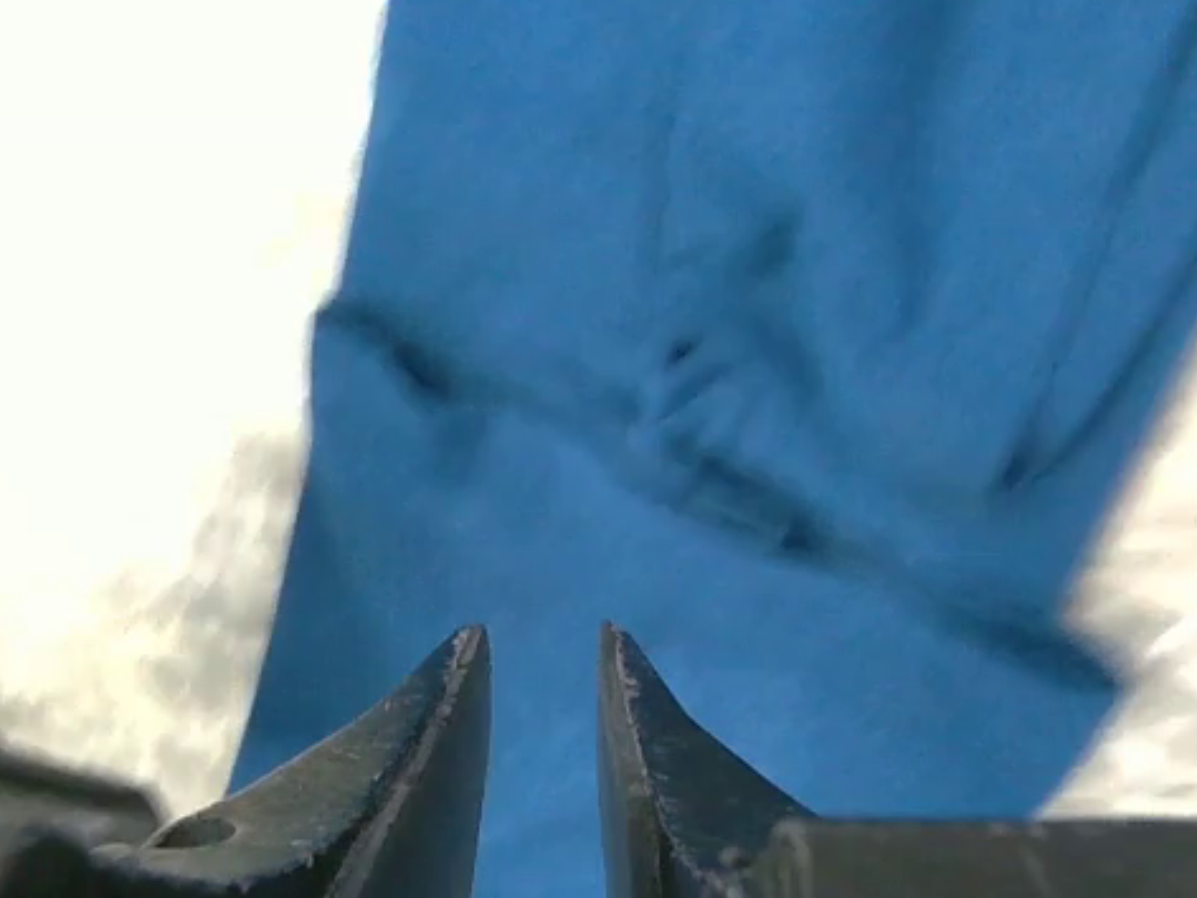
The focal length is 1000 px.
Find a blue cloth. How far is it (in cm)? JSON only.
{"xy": [789, 254], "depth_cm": 22.4}
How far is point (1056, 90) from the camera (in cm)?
18.9
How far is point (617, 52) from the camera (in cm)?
23.1
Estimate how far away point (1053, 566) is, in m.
0.209
